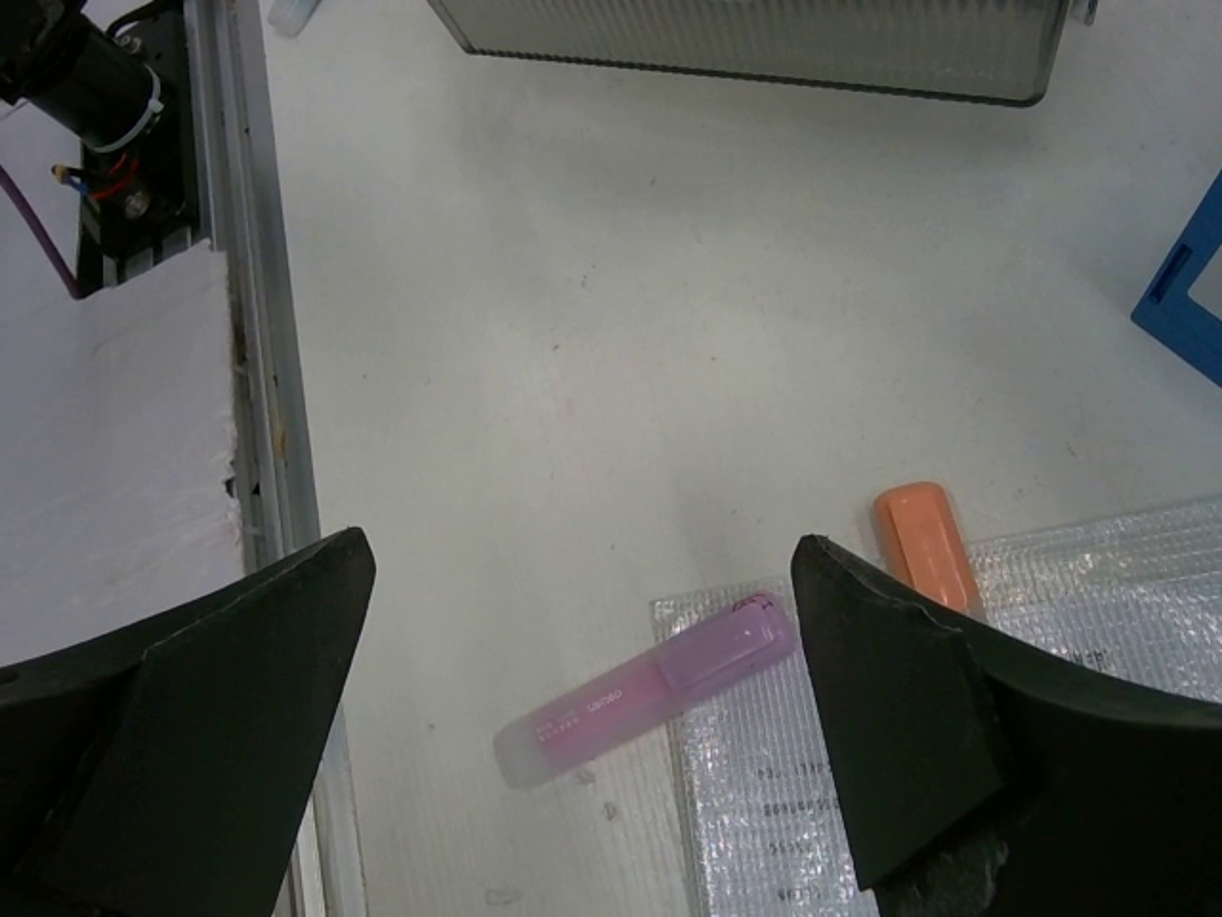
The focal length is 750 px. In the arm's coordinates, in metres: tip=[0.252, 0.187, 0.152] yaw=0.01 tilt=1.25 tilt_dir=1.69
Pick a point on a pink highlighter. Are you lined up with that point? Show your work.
Pink highlighter: at (650, 692)
Where the gripper would land if lowered straight down: (699, 631)
Error right in the image ≈ -0.019 m
Error up in the image ≈ -0.020 m
Image right, in the arm's axes = (cos(yaw), sin(yaw)) = (cos(0.01), sin(0.01)) = (1.000, 0.010)
Image up, in the arm's axes = (-sin(yaw), cos(yaw)) = (-0.010, 1.000)
Move = error right × image right + error up × image up = -0.019 × (1.000, 0.010) + (-0.020) × (-0.010, 1.000) = (-0.019, -0.020) m
New position = tip + move = (0.252, 0.187) + (-0.019, -0.020) = (0.233, 0.167) m
Distance to move = √((-0.019)² + (-0.020)²) = 0.028 m
Lined up (within 0.02 m)? 0.028 ≥ 0.02, so no
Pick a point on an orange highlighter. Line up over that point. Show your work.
Orange highlighter: at (925, 541)
Where the gripper would land if lowered straight down: (699, 631)
Error right in the image ≈ 0.074 m
Error up in the image ≈ 0.024 m
Image right, in the arm's axes = (cos(yaw), sin(yaw)) = (cos(0.01), sin(0.01)) = (1.000, 0.010)
Image up, in the arm's axes = (-sin(yaw), cos(yaw)) = (-0.010, 1.000)
Move = error right × image right + error up × image up = 0.074 × (1.000, 0.010) + 0.024 × (-0.010, 1.000) = (0.074, 0.025) m
New position = tip + move = (0.252, 0.187) + (0.074, 0.025) = (0.326, 0.212) m
Distance to move = √(0.074² + 0.025²) = 0.078 m
Already lined up (within 0.02 m)? 0.078 ≥ 0.02, so no
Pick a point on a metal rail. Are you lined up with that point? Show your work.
Metal rail: at (258, 383)
Where the gripper would land if lowered straight down: (699, 631)
Error right in the image ≈ -0.240 m
Error up in the image ≈ 0.143 m
Image right, in the arm's axes = (cos(yaw), sin(yaw)) = (cos(0.01), sin(0.01)) = (1.000, 0.010)
Image up, in the arm's axes = (-sin(yaw), cos(yaw)) = (-0.010, 1.000)
Move = error right × image right + error up × image up = -0.240 × (1.000, 0.010) + 0.143 × (-0.010, 1.000) = (-0.241, 0.141) m
New position = tip + move = (0.252, 0.187) + (-0.241, 0.141) = (0.011, 0.328) m
Distance to move = √((-0.241)² + 0.141²) = 0.279 m
Lined up (within 0.02 m)? 0.279 ≥ 0.02, so no
